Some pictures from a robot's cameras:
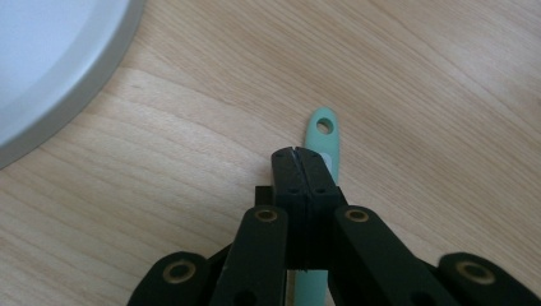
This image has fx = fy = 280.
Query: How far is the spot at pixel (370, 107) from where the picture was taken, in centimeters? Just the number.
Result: 13.0
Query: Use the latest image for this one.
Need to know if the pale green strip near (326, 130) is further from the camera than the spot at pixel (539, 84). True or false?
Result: false
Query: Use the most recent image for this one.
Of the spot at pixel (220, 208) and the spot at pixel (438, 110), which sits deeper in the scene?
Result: spot at pixel (438, 110)
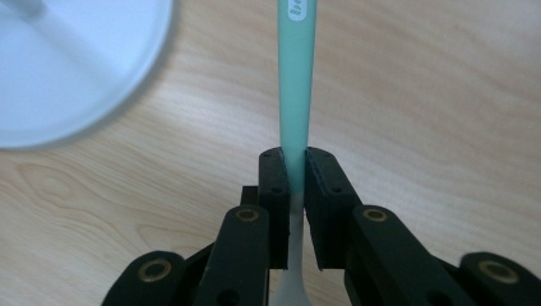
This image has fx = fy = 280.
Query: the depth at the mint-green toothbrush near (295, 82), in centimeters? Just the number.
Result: 8.5
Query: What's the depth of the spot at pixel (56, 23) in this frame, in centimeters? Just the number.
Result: 20.2
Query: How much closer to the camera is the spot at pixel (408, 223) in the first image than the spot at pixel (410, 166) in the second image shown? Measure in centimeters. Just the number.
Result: 6.1
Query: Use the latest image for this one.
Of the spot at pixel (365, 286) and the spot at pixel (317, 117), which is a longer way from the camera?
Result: spot at pixel (317, 117)
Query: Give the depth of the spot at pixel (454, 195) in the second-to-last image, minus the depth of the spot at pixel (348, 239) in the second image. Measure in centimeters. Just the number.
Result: 5.2
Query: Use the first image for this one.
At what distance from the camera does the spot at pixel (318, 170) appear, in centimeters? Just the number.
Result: 8.6
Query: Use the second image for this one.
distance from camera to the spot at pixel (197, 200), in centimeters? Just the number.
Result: 18.5
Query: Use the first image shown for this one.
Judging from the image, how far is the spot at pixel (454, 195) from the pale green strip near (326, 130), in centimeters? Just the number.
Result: 6.7
